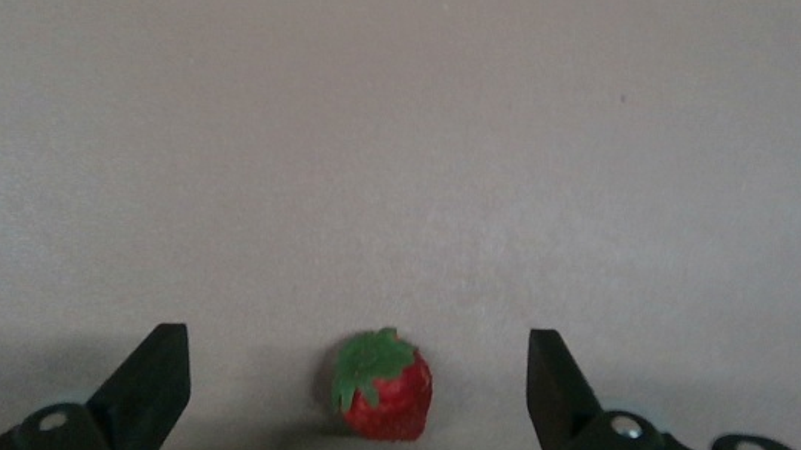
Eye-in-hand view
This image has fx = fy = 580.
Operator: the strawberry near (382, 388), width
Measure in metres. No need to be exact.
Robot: 0.03 metres
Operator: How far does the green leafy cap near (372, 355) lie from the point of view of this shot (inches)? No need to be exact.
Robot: 7 inches
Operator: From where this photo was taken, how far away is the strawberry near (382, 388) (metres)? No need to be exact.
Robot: 0.17 metres
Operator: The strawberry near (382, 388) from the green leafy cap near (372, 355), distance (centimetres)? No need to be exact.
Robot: 1 centimetre
